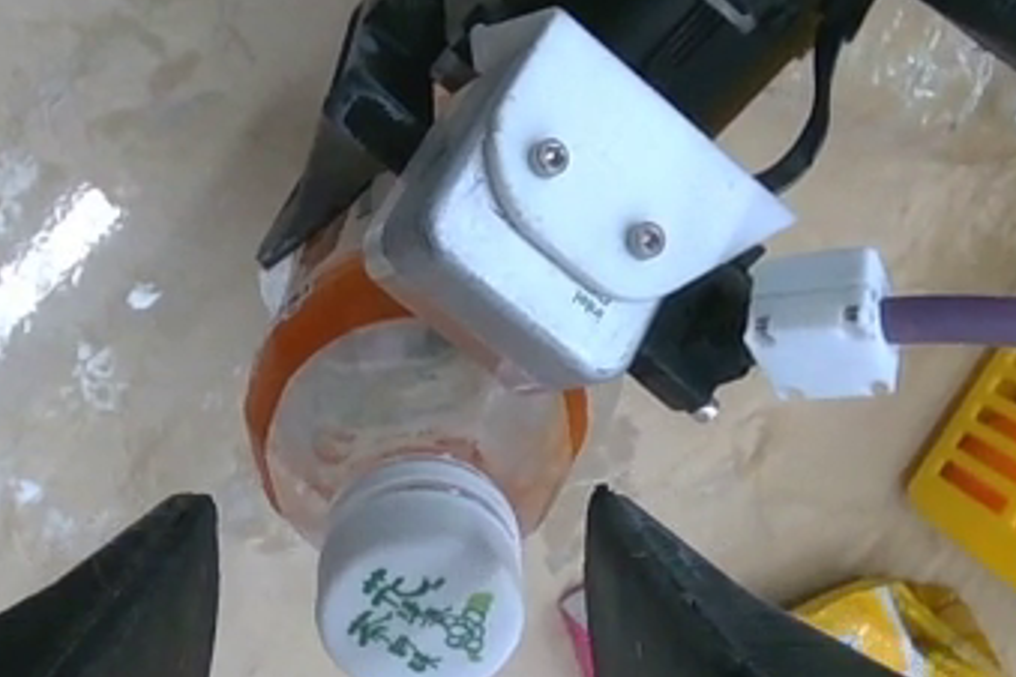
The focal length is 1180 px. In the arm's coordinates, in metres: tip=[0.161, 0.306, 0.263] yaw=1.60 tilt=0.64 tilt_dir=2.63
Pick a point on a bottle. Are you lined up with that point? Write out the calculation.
Bottle: pixel (415, 465)
Going straight down, the gripper lands at: (258, 353)
Gap right in the picture ~ 0.012 m
Gap up in the picture ~ -0.004 m
Picture right, in the arm's axes = (cos(yaw), sin(yaw)) = (cos(1.60), sin(1.60)) = (-0.029, 1.000)
Picture up, in the arm's axes = (-sin(yaw), cos(yaw)) = (-1.000, -0.029)
Move = gap right * picture right + gap up * picture up = 0.012 * (-0.029, 1.000) + (-0.004) * (-1.000, -0.029) = (0.004, 0.012) m
Goal = tip + move = (0.161, 0.306) + (0.004, 0.012) = (0.165, 0.318) m
Distance to move = sqrt(0.004**2 + 0.012**2) = 0.013 m
Lined up (within 0.02 m)? 0.013 < 0.02, so yes
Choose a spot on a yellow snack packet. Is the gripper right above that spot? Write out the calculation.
Yellow snack packet: pixel (918, 630)
Going straight down, the gripper lands at: (258, 353)
Gap right in the picture ~ 0.323 m
Gap up in the picture ~ -0.210 m
Picture right, in the arm's axes = (cos(yaw), sin(yaw)) = (cos(1.60), sin(1.60)) = (-0.029, 1.000)
Picture up, in the arm's axes = (-sin(yaw), cos(yaw)) = (-1.000, -0.029)
Move = gap right * picture right + gap up * picture up = 0.323 * (-0.029, 1.000) + (-0.210) * (-1.000, -0.029) = (0.201, 0.329) m
Goal = tip + move = (0.161, 0.306) + (0.201, 0.329) = (0.362, 0.635) m
Distance to move = sqrt(0.201**2 + 0.329**2) = 0.386 m
Lined up (within 0.02 m)? 0.386 >= 0.02, so no
